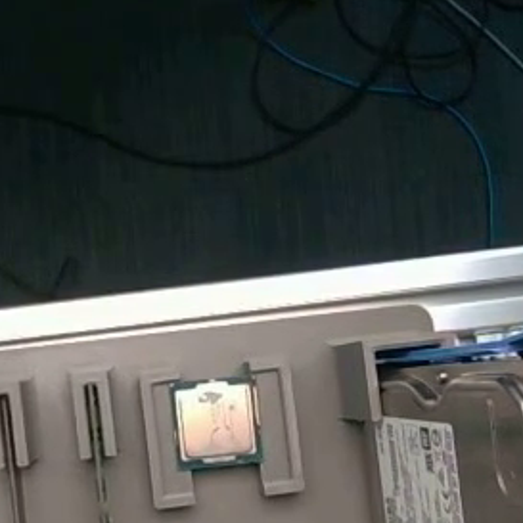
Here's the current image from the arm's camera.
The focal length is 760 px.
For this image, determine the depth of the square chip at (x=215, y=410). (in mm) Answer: Around 324 mm.
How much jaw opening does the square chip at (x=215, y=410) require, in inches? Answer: Around 1.4 in.
